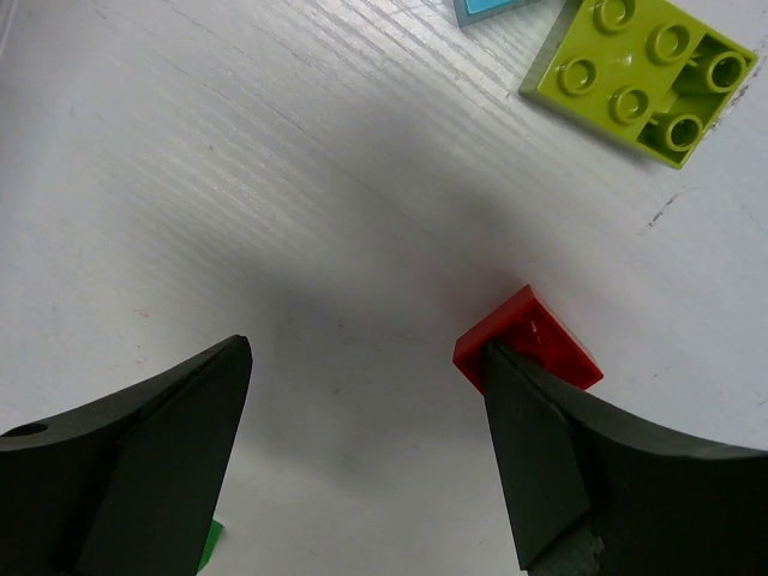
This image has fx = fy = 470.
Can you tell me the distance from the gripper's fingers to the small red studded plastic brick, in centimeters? roughly 5.0 centimeters
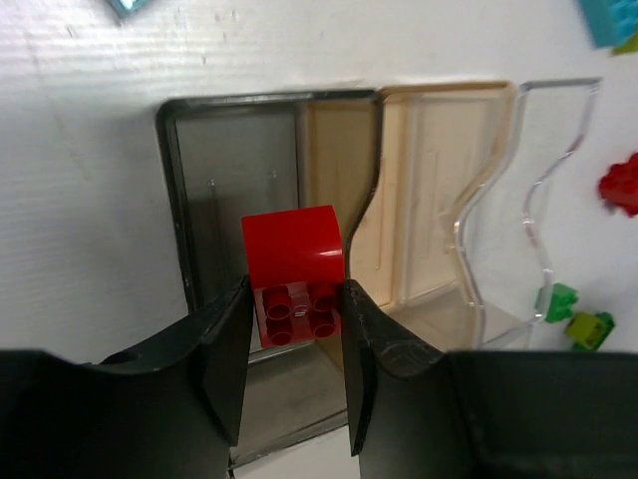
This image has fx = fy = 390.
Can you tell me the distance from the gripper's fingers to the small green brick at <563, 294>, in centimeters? roughly 34.3 centimeters
